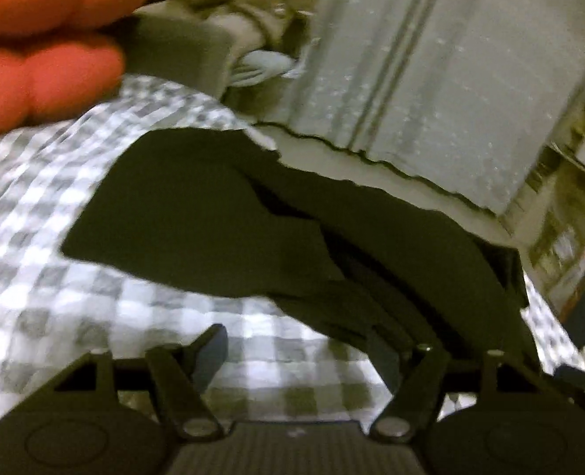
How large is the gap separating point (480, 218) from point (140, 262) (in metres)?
2.15

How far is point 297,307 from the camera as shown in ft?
0.60

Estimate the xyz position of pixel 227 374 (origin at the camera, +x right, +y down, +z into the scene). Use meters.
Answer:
(-0.030, 0.062, 0.139)

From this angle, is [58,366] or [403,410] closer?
[403,410]

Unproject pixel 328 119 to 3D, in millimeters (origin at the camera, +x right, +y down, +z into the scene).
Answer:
(189, -628, 1678)

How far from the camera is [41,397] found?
57 millimetres

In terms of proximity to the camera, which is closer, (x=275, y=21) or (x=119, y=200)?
(x=119, y=200)

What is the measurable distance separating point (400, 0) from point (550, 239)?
5.253 feet

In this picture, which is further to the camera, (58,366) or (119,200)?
(119,200)

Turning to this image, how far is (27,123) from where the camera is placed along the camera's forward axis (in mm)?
246

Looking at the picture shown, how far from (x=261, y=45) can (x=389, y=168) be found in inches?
45.48

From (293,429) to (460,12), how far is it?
6.324 ft

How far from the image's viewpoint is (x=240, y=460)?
0.163ft

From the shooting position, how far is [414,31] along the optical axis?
4.428 ft

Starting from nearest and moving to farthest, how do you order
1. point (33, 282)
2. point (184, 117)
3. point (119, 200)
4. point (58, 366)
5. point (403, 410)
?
point (403, 410)
point (58, 366)
point (33, 282)
point (119, 200)
point (184, 117)

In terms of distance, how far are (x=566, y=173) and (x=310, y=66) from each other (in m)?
1.72

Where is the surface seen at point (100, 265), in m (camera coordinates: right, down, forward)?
(-0.103, 0.014, 0.155)

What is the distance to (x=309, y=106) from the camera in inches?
64.39

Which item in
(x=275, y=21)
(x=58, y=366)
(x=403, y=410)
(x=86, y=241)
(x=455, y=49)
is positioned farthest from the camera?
(x=455, y=49)

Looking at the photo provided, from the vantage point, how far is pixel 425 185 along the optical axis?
189.4 cm

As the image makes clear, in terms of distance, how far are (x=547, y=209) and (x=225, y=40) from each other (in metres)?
2.12

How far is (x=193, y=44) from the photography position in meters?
0.43

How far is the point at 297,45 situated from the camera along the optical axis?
3.810ft
